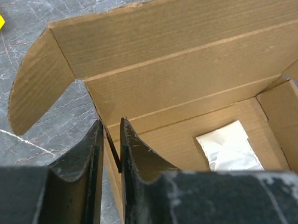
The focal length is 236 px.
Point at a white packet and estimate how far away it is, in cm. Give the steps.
Location: (228, 146)
Edge pixels: (208, 163), (249, 144)
Apparent size = sqrt((249 - 208)**2 + (163 - 144)**2) = 45 px
Real size ~ 4.8 cm
Depth = focal length * real size / apparent size = 236 * 4.8 / 45 = 25.2 cm
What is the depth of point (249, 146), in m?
0.238
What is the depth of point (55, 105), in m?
0.261
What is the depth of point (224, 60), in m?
0.145
